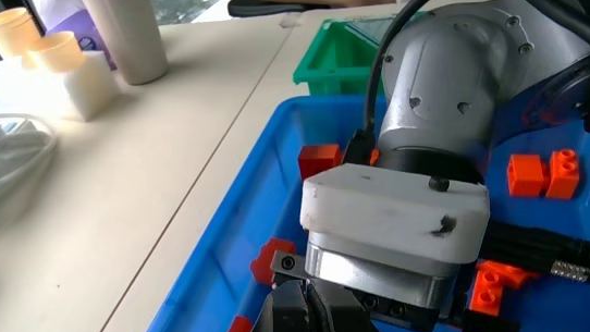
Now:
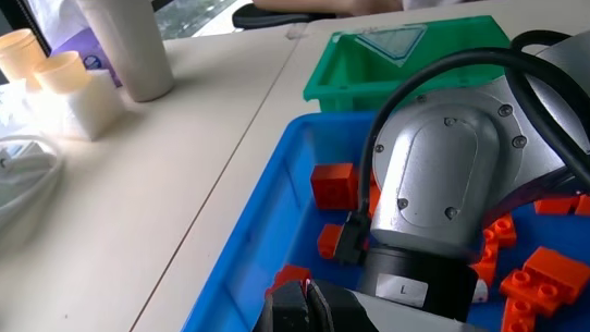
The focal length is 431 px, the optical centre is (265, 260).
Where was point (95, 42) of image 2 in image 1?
[90, 24]
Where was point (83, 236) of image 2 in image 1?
[76, 212]
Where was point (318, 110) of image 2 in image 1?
[307, 93]
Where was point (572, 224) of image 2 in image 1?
[542, 207]
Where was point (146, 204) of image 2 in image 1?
[138, 182]
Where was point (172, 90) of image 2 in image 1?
[166, 74]
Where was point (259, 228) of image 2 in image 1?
[247, 200]
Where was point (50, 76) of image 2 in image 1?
[45, 55]
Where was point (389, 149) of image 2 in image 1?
moved
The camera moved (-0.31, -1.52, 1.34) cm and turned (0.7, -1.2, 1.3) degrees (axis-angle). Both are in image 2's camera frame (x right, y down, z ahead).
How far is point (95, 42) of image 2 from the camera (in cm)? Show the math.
Match in image 1: (90, 24)
Lens distortion: small
With the camera's turn undone = (90, 24) rotated by (-0.7, 1.2, -1.3) degrees = (96, 37)
Parallax in y = 37 - 42 = -5 px, too small to triangulate
Estimated depth ~ 56.2 cm
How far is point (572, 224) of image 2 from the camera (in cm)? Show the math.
Match in image 1: (542, 207)
Lens distortion: small
With the camera's turn undone = (542, 207) rotated by (-0.7, 1.2, -1.3) degrees = (553, 205)
Parallax in x = 553 - 572 = -19 px
Pixels from centre = 553 - 265 = 288 px
Depth = (focal length * move right - pixels from centre * move ahead) / parallax = (431 * (-0.31) - 288 * 1.34) / (-19) = (-133.61 - 385.92) / (-19) = -519.53 / (-19) = 27.3 cm
